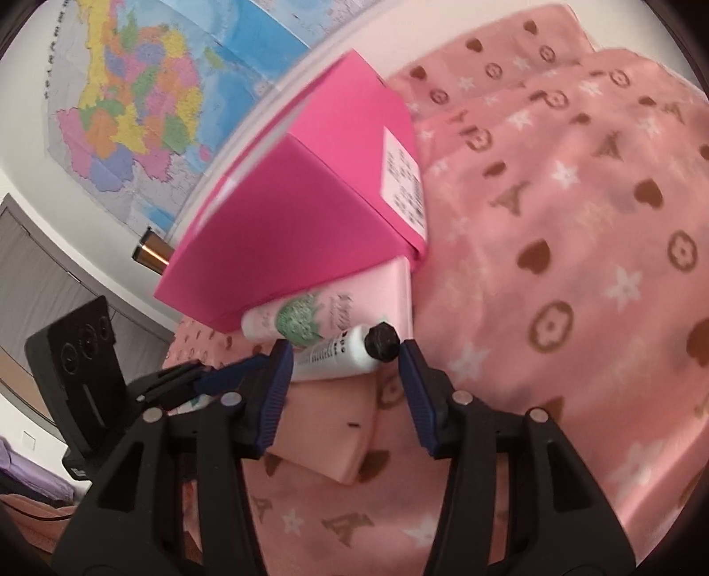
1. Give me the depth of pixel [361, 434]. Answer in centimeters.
11.2 centimeters
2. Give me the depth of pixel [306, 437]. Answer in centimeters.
12.6 centimeters
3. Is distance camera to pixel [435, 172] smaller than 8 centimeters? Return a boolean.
false
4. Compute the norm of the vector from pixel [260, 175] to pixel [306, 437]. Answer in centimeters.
13.3 centimeters
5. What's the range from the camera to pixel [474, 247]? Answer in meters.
0.130 meters
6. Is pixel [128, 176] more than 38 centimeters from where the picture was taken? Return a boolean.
true
